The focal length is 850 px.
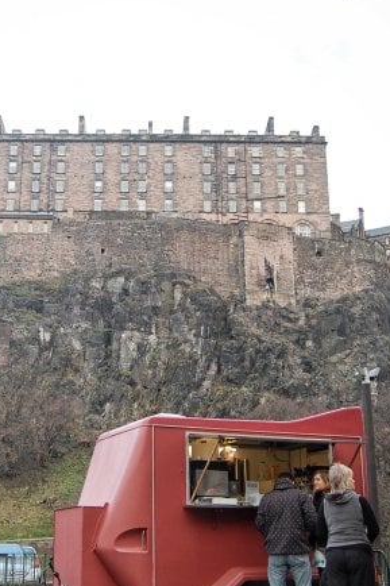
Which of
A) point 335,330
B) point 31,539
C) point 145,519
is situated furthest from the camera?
point 335,330

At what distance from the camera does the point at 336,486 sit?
757 cm

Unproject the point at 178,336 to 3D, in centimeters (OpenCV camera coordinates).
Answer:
(-108, 288, 5547)

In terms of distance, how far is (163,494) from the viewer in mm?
8739

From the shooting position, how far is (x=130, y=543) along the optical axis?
8.62m

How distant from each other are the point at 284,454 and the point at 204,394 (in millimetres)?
42622

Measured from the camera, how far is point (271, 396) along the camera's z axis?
51.3m

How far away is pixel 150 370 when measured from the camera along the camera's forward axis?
174 feet

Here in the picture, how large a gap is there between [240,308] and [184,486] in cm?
5127

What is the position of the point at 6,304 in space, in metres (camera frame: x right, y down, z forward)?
(-12.88, 0.78, 56.92)

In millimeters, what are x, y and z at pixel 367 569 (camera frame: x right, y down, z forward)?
(1472, 2361, 7308)

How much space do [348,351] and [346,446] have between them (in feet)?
161

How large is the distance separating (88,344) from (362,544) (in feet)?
156

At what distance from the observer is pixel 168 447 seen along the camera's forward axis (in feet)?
29.2

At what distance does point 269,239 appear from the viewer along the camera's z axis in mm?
64529

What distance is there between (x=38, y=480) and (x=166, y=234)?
27.0 metres

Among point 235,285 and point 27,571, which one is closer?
point 27,571

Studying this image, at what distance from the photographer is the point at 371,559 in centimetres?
734

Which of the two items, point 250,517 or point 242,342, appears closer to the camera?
point 250,517

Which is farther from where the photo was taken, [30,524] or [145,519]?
[30,524]

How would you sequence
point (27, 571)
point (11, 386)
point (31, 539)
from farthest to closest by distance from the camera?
point (11, 386) → point (31, 539) → point (27, 571)

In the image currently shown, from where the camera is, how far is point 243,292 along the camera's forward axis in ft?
206

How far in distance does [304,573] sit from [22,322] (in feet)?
160
